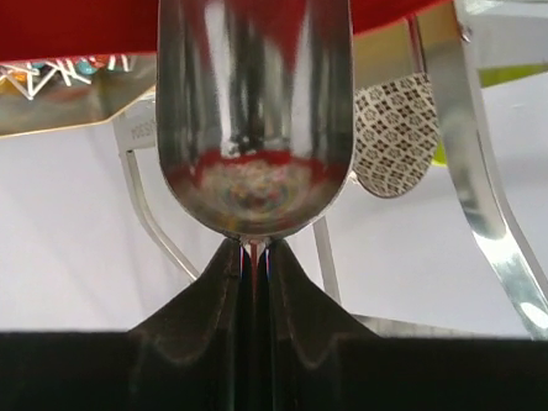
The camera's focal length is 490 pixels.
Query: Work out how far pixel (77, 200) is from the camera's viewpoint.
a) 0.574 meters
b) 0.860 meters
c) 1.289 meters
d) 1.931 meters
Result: a
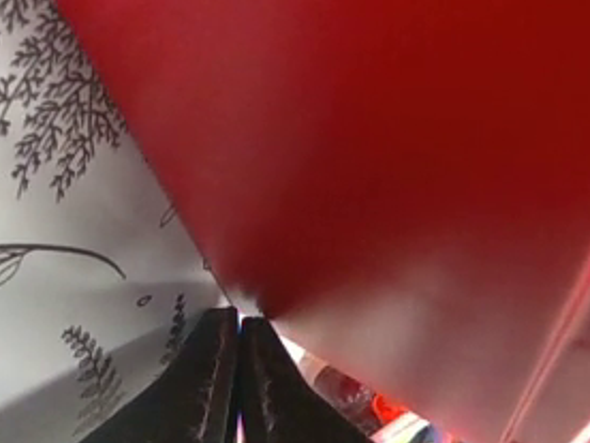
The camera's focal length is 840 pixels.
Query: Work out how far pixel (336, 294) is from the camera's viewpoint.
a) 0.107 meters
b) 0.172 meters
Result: a
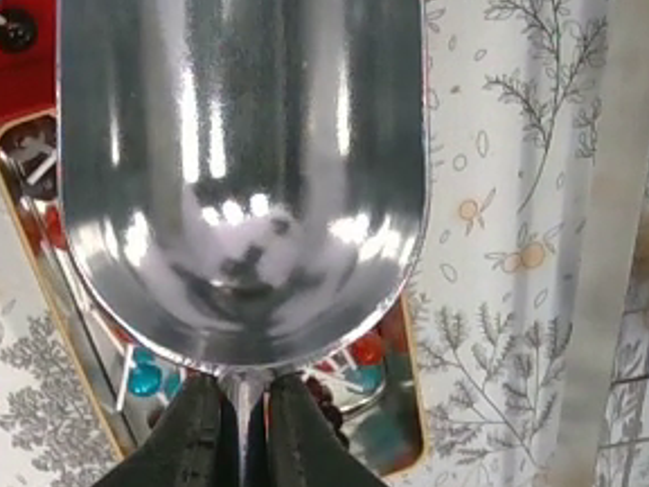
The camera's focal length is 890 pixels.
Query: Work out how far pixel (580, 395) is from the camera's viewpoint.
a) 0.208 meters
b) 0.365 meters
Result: b
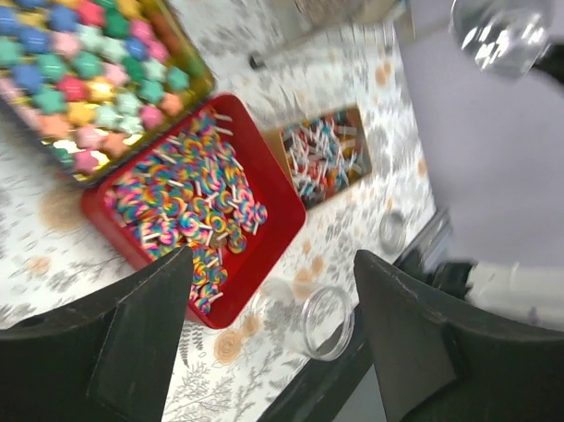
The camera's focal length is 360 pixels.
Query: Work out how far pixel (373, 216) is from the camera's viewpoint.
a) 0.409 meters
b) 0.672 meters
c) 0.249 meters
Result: b
